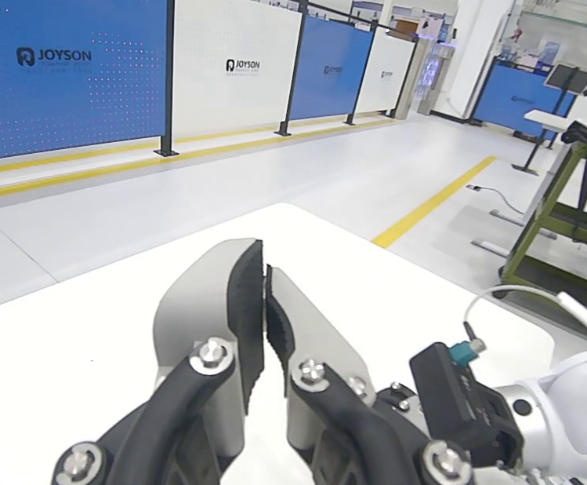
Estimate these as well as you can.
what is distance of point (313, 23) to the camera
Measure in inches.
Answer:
136 inches.
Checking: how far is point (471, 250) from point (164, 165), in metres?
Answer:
2.05 metres.
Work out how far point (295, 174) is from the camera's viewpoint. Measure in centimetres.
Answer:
282 centimetres.
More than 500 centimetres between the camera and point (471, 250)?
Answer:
Nope.
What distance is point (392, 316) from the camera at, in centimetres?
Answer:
60 centimetres.
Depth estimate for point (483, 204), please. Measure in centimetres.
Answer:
322 centimetres.
